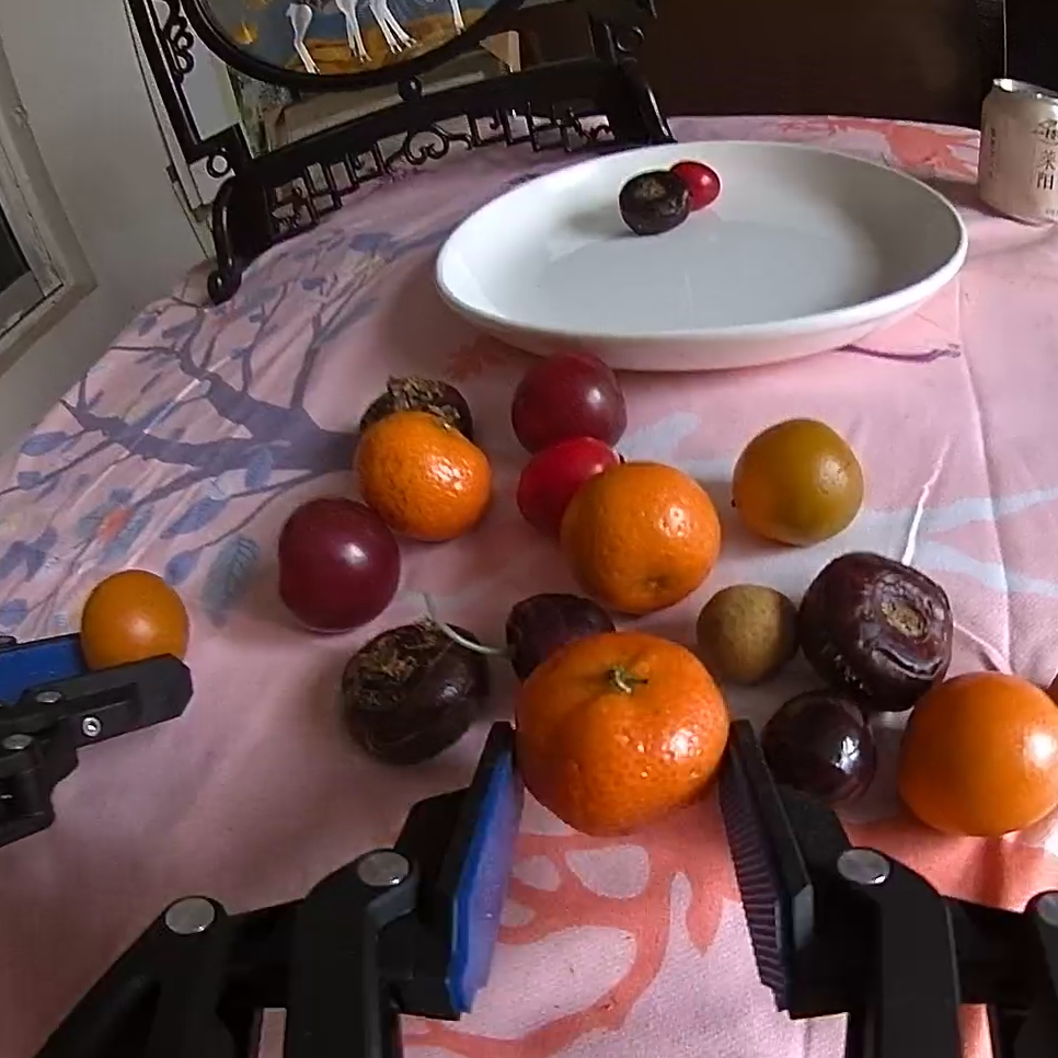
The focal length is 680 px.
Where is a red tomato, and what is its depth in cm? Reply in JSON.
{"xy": [565, 466], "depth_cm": 19.6}
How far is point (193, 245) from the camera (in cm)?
113.9
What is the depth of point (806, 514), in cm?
17.7
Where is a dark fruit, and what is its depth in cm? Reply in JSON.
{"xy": [413, 688], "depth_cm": 15.4}
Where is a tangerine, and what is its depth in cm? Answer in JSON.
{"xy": [620, 723], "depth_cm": 10.1}
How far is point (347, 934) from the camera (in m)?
0.06
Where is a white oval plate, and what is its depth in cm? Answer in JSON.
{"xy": [814, 248], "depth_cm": 30.9}
